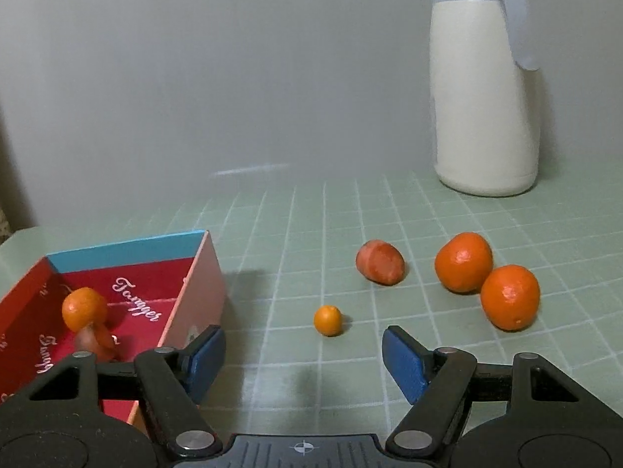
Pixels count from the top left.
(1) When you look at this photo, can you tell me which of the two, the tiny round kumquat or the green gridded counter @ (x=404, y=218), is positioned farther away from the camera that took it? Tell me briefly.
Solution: The green gridded counter, I'd say.
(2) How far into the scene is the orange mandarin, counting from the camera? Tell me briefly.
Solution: Roughly 0.246 m.
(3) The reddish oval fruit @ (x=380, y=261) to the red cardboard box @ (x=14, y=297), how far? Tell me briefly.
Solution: About 0.288 m, straight-line.
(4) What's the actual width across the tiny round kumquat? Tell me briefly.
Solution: 0.020 m, roughly.
